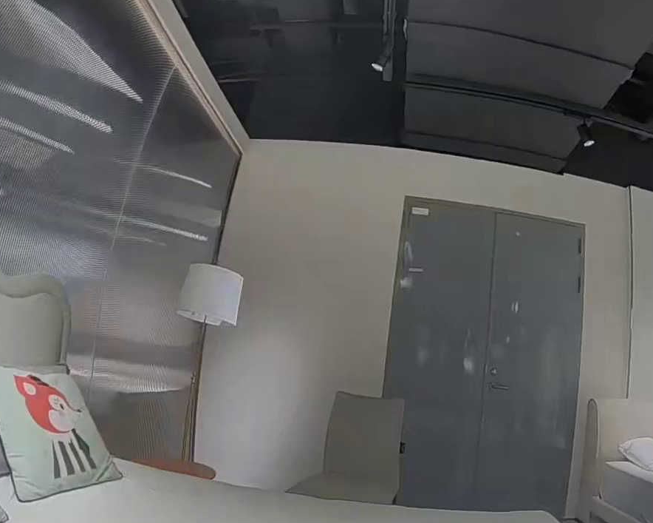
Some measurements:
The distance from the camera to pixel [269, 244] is 10.7 ft.
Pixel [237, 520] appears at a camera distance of 3.1 ft.
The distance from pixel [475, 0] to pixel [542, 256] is 6.4 ft.
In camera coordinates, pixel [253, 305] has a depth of 10.2 ft.
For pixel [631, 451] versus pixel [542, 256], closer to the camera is pixel [631, 451].
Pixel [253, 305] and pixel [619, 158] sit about 11.0 ft from each other.
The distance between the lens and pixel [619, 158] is 10.1 ft.
